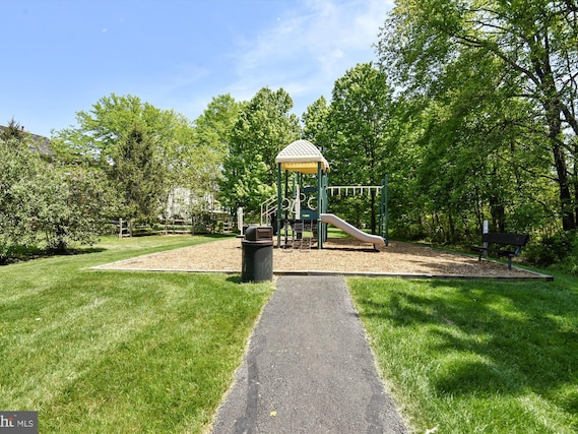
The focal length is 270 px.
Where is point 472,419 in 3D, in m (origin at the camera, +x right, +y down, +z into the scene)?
(1.55, 1.71, 2.29)

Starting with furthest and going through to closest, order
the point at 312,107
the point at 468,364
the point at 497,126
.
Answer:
the point at 312,107
the point at 497,126
the point at 468,364

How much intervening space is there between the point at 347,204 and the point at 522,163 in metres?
10.3

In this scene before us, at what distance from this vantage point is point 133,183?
2174cm

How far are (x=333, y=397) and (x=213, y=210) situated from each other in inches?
948

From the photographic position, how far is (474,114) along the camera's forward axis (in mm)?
11792

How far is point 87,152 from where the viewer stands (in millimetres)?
30341

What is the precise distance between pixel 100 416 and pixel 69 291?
181 inches

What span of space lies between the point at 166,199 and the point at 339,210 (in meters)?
14.8

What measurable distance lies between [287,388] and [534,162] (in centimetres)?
1379

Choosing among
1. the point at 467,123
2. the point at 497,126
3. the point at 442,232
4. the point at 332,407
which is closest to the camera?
the point at 332,407

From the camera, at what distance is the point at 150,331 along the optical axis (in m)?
3.93

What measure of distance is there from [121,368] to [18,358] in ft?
4.54

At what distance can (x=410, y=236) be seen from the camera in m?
19.0

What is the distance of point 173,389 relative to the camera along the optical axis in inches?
106

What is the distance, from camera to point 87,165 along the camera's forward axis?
2906 centimetres

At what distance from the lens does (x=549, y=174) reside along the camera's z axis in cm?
1216

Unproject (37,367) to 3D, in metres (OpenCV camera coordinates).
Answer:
(-2.84, 1.69, 3.12)

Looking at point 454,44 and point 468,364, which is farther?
point 454,44

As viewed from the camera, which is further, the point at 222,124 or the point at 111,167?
the point at 222,124

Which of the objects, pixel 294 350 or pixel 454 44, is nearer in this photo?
pixel 294 350

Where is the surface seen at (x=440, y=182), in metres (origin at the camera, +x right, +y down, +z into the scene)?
(7.50, -1.71, 13.48)

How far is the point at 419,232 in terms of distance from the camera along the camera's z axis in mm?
18867
